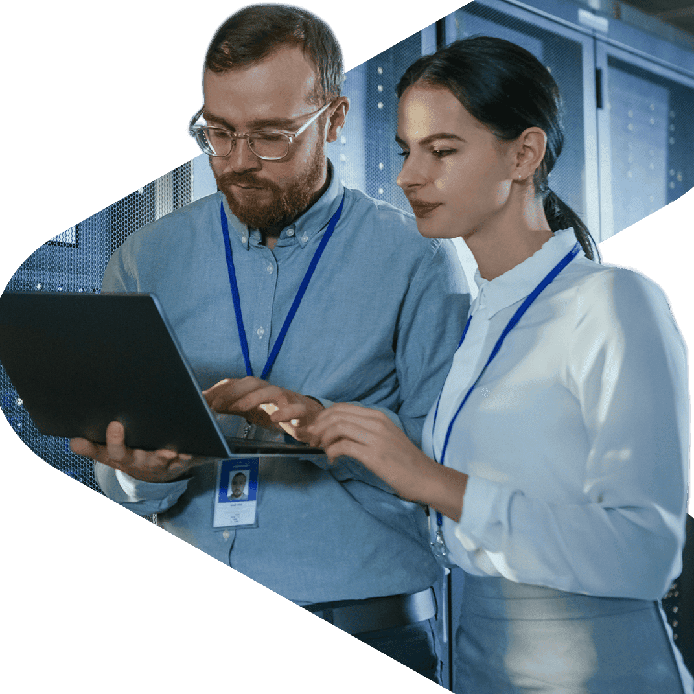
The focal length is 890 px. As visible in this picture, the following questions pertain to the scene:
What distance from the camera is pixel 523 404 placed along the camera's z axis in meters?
2.24

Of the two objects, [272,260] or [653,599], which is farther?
[272,260]

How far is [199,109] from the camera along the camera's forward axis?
2744 millimetres

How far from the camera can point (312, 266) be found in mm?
2701

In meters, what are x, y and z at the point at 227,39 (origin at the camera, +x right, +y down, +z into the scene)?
(-0.36, -0.91, 2.66)

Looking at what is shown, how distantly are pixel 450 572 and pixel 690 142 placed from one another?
143 cm

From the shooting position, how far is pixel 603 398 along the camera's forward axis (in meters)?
2.17

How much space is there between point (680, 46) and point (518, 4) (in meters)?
0.48

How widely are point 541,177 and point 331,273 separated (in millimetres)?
685

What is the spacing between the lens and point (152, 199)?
116 inches

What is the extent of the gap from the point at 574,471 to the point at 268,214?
1185mm

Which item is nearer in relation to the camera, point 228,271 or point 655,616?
point 655,616

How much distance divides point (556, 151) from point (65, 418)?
65.5 inches

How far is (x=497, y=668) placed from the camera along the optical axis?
96.9 inches

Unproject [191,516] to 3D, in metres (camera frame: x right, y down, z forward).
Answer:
(-0.49, 0.54, 2.83)

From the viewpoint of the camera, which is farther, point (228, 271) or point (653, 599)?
point (228, 271)

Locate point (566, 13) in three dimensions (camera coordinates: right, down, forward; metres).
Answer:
(0.64, -0.97, 2.59)

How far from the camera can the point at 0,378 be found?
3.04 metres

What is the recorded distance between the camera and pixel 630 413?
84.8 inches

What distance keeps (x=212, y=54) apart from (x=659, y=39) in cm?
131

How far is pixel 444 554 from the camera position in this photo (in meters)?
2.50
